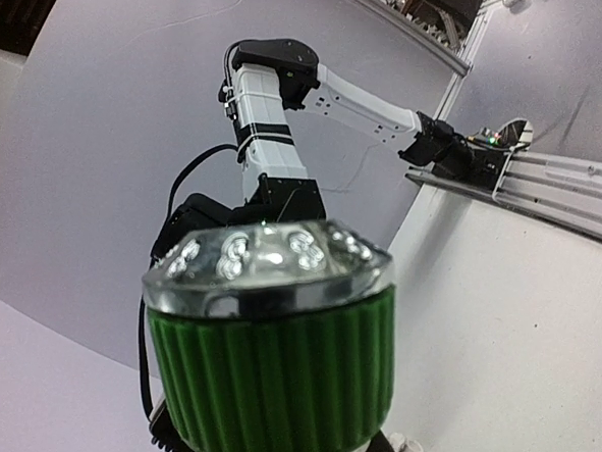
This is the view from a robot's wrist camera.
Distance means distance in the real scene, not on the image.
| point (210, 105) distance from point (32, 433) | 761 millimeters |
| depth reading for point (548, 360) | 312 millimeters |
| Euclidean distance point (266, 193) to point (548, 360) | 370 millimeters |
